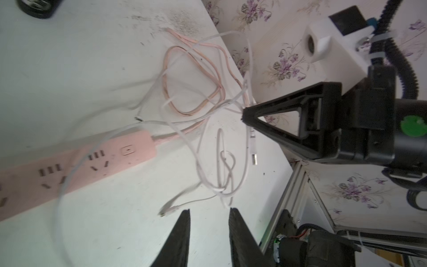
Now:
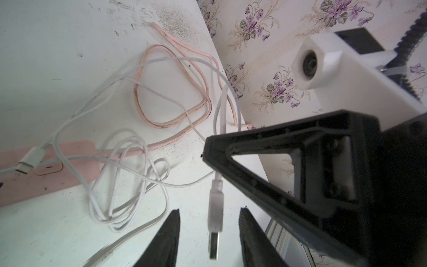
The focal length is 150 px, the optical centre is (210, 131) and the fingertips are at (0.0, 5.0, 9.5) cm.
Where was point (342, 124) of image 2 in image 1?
[319, 91]
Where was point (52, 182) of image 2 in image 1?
[131, 159]
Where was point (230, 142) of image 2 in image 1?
[256, 110]
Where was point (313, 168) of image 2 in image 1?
[304, 117]
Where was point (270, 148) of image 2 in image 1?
[281, 109]
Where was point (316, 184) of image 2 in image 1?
[303, 125]
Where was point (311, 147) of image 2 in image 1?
[305, 105]
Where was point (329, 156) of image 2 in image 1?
[312, 109]
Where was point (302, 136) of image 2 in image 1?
[299, 100]
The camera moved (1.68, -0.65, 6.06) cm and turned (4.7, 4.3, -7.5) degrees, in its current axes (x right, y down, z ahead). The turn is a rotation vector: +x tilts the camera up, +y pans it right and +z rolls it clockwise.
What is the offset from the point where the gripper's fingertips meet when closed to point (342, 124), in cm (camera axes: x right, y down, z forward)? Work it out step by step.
In image 1: (319, 91)
Lens distortion: small
Corrected for the turn = (319, 91) rotated by (-4.7, -4.3, 7.5) degrees = (304, 118)
Parallax in x = 304 - 342 = -38 px
Pixels from centre = 304 - 210 = 94 px
Depth = (focal length · move right - pixels from centre · move ahead) / parallax = (150 · 1.68 - 94 · 6.06) / (-38) = (252 - 569.64) / (-38) = -317.64 / (-38) = 8.4 cm
Right of the camera = (x - centre x) · depth / focal length = (342 - 210) · 8.4 / 150 = 7.4 cm
Down from the camera = (y - centre y) · depth / focal length = (124 - 131) · 8.4 / 150 = -0.4 cm
Offset = (right, down, depth) - fingertips = (7.4, -0.4, 8.4) - (0.0, 5.0, 9.5) = (7.4, -5.4, -1.1) cm
Between the fingers? no
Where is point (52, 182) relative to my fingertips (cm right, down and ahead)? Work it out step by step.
In image 1: (131, 159)
Lens distortion: small
Corrected for the turn = (131, 159) rotated by (-4.7, -4.3, 7.5) degrees = (110, 161)
Parallax in x = 110 - 52 = 58 px
Pixels from centre = 110 - 210 = -100 px
Depth = (focal length · move right - pixels from centre · move ahead) / parallax = (150 · 1.68 - (-100) · 6.06) / 58 = (252 - (-606)) / 58 = 858 / 58 = 14.8 cm
Right of the camera ≈ -15.7 cm
Down from the camera ≈ 4.7 cm
Offset = (right, down, depth) - fingertips = (-15.7, 4.7, 14.8) - (0.0, 5.0, 9.5) = (-15.7, -0.3, 5.3) cm
Between the fingers? no
